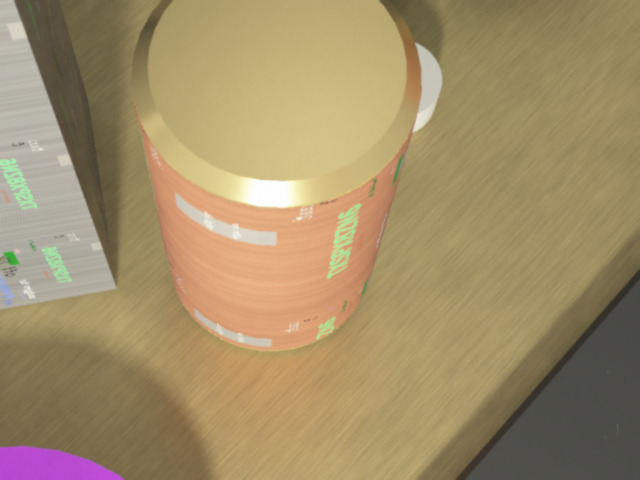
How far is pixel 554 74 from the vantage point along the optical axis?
392 millimetres

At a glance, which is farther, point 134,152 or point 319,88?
point 134,152

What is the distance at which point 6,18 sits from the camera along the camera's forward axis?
0.680 ft

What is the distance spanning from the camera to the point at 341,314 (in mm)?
336

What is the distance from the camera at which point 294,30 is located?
0.251 m

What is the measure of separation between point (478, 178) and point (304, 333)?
8.7cm

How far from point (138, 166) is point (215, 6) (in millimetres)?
127

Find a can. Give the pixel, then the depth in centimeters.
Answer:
(274, 155), 23.9 centimeters

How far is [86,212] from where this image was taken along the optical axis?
29.5 centimetres

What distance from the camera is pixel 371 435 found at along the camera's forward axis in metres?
0.341

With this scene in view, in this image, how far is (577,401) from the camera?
0.336 metres

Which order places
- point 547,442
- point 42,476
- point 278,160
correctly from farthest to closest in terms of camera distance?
point 547,442, point 42,476, point 278,160

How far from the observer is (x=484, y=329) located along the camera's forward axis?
1.167ft

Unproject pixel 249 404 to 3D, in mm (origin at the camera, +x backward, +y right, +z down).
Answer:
(-342, -22, 51)

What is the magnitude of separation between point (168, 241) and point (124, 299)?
57 mm

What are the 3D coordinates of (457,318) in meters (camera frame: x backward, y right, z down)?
(-0.356, 0.044, 0.025)

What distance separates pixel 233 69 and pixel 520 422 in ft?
0.491

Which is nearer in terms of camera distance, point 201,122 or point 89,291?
point 201,122
